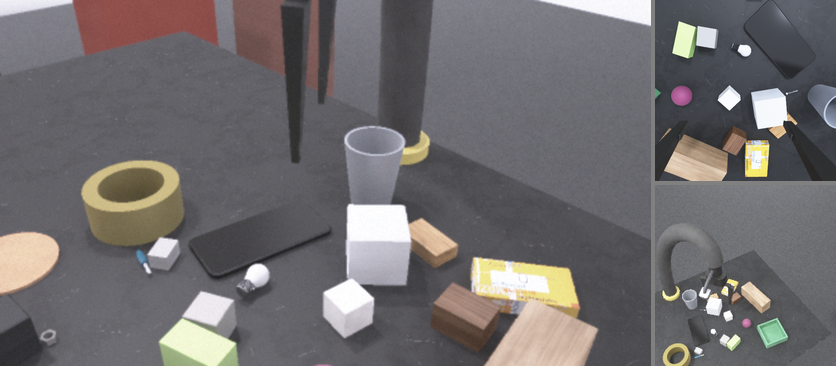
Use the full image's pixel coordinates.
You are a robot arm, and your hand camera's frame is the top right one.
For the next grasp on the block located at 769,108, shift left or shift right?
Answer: right
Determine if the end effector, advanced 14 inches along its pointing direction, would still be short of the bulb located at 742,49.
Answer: nope
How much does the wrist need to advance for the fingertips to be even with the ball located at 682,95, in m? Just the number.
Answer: 0.157
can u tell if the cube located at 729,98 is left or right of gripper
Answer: left
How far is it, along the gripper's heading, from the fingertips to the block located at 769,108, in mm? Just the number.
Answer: 137
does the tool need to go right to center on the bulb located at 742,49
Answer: yep
